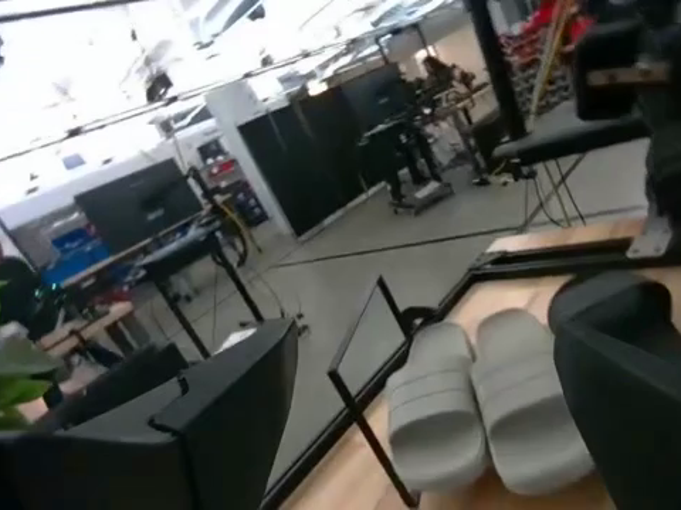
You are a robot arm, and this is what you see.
<question>What's the camera's distance to point (205, 26)?</question>
<answer>4.64 metres</answer>
<question>What's the camera's distance to point (352, 285)?</question>
<answer>3.50 metres</answer>
<question>What's the camera's distance to point (554, 142)?</question>
<answer>0.96 metres</answer>
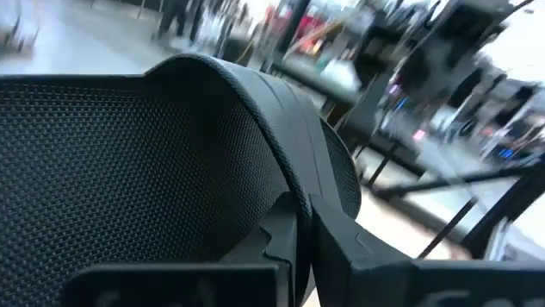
<question>What's the camera's distance to point (284, 37)?</question>
<answer>1.05 metres</answer>
<question>What's the camera's distance to point (114, 139)?</question>
<answer>0.12 metres</answer>
<question>What's the camera's distance to point (133, 59)?</question>
<answer>3.15 metres</answer>
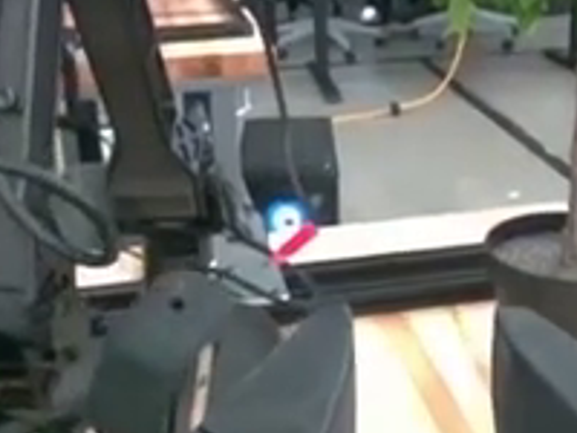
<question>What's the camera's distance to point (393, 76)?</question>
<answer>4.71 metres</answer>
<question>What's the camera's distance to point (275, 382)?</question>
<answer>0.09 metres</answer>
<question>What's the camera's distance to point (535, 1)?</question>
<answer>0.50 metres</answer>
